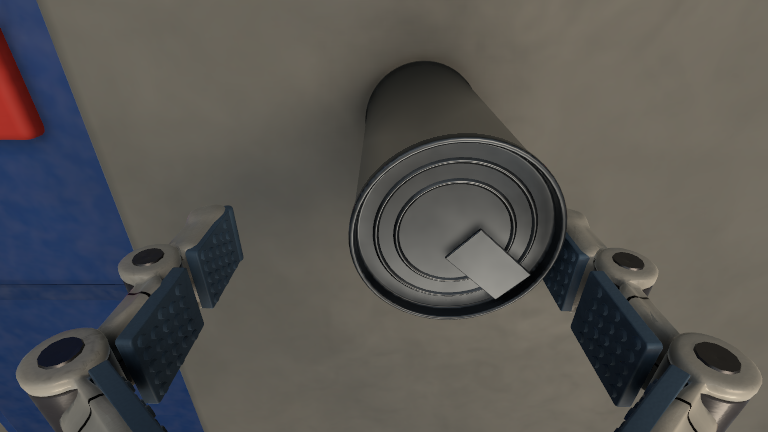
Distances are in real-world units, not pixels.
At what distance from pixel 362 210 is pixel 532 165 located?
47 millimetres

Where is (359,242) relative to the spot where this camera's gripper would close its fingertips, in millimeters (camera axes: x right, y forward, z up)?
(-8, -25, -2)

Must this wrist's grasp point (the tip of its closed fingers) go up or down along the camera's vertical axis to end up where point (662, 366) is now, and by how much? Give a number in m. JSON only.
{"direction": "down", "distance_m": 0.027}

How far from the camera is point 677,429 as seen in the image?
0.227 feet

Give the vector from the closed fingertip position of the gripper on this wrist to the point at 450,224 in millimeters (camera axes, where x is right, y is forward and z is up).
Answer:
(18, -28, 3)

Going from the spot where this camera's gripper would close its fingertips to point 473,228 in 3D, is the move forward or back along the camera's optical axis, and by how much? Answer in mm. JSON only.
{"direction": "back", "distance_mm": 27}

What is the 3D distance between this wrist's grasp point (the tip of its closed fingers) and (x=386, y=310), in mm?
158

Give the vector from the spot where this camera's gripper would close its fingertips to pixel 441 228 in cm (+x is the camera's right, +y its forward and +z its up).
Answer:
(1.5, -2.7, 0.2)

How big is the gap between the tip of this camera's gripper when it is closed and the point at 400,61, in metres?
0.103

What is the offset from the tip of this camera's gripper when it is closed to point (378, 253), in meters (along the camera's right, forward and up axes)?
(-0.003, -0.024, -0.005)

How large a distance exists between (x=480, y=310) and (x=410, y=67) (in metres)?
0.124

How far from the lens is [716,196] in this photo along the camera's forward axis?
0.780 ft

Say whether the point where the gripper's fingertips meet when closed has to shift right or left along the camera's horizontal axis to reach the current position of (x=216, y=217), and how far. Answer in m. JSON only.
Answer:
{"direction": "left", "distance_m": 0.055}

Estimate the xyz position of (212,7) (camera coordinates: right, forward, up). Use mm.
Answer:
(-82, 186, 100)

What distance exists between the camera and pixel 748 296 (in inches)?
10.95

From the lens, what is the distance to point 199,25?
0.624ft

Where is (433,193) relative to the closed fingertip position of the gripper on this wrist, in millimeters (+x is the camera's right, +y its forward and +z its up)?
(12, -33, 12)

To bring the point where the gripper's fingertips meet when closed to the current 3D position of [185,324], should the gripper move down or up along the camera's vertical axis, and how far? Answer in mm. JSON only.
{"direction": "down", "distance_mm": 23}

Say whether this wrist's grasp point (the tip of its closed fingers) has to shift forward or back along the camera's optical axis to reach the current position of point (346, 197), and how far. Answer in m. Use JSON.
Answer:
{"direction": "forward", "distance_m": 0.098}

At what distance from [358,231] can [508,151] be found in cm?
4.7
